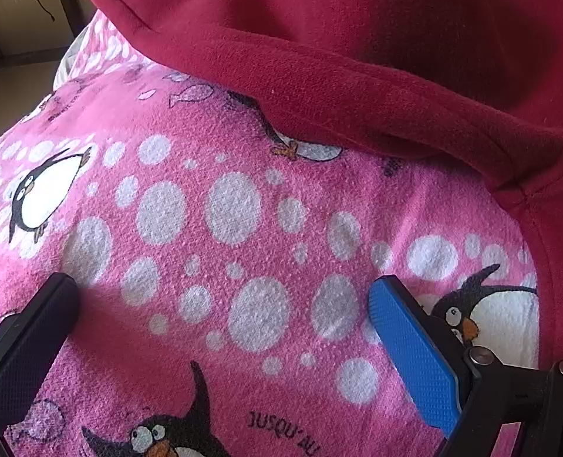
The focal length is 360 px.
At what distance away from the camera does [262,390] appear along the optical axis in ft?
0.299

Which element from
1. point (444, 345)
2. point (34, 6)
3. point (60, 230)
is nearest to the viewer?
point (444, 345)

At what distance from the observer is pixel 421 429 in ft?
0.286

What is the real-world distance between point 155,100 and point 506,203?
15.2 cm

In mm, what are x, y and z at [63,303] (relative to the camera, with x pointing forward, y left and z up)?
(90, 62, -24)

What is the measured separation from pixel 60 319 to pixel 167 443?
0.046 meters

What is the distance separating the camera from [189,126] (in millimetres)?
128

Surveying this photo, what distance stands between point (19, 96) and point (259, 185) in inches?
66.51

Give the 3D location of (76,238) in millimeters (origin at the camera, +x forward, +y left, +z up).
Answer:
(107, 68, -5)

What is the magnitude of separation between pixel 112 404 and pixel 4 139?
19.1 cm

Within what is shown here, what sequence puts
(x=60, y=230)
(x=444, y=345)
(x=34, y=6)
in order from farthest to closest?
(x=34, y=6) > (x=60, y=230) > (x=444, y=345)

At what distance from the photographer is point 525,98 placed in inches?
5.28

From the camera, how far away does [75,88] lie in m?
0.195

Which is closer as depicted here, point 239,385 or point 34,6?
point 239,385

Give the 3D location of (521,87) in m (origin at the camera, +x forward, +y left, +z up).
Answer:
(0.135, -0.118, 0.061)

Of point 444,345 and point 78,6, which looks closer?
point 444,345

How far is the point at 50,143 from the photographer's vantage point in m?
0.152

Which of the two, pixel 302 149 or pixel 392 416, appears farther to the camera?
pixel 302 149

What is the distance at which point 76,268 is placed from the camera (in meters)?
0.103

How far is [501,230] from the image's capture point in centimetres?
11.8

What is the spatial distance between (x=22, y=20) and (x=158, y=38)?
1.854 metres

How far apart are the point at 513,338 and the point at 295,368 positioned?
2.94 inches

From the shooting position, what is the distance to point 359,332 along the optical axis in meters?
0.101
